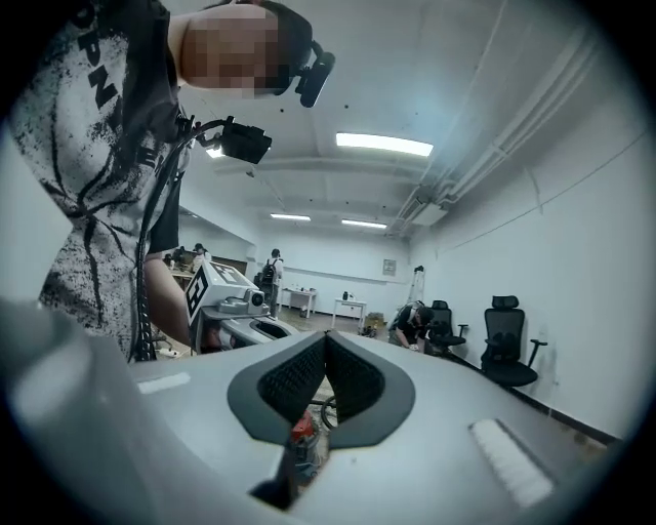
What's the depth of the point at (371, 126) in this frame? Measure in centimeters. Around 213.5cm
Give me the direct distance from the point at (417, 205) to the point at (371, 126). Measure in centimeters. Around 184.7cm
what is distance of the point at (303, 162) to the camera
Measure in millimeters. Around 3212mm
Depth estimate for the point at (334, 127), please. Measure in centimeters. Around 228.9cm
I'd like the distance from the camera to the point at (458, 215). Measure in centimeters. Around 262.8cm
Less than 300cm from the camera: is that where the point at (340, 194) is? No
